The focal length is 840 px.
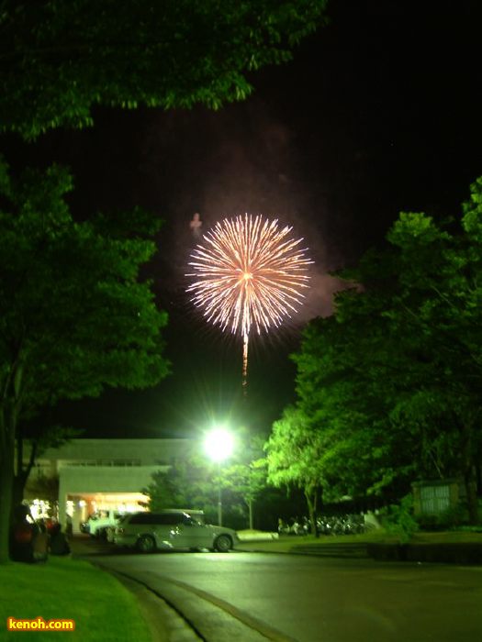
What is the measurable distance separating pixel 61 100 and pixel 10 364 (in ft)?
35.4

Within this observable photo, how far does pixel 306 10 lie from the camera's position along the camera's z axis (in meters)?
9.01

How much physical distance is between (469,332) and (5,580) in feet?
46.4

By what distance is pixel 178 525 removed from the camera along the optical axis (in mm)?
31875

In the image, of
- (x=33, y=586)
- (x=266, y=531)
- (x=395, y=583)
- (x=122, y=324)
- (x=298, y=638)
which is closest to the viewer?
(x=298, y=638)

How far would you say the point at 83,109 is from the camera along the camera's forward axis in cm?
934

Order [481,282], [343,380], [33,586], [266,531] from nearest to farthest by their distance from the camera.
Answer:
[33,586]
[481,282]
[343,380]
[266,531]

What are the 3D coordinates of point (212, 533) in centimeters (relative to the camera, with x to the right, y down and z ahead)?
(-107, 801, 3164)

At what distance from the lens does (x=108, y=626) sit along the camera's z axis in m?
9.77

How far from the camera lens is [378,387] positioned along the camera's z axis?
89.6ft

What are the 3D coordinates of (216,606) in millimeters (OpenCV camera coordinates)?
(-387, 4464, 13102)

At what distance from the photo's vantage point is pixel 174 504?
153ft

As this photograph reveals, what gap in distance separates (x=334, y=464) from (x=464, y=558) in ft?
46.3

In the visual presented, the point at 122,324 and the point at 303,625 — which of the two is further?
the point at 122,324

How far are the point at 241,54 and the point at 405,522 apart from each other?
18.3m

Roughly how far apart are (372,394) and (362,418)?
3699 millimetres

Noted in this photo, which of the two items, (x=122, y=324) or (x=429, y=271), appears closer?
(x=122, y=324)

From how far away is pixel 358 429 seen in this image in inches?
1307

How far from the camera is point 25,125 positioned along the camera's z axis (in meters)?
9.42

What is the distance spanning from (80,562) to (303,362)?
16.5 metres

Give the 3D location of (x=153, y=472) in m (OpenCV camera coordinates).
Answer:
(-5.65, 9.85, 54.41)

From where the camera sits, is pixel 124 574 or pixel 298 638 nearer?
pixel 298 638

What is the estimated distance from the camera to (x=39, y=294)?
17562mm
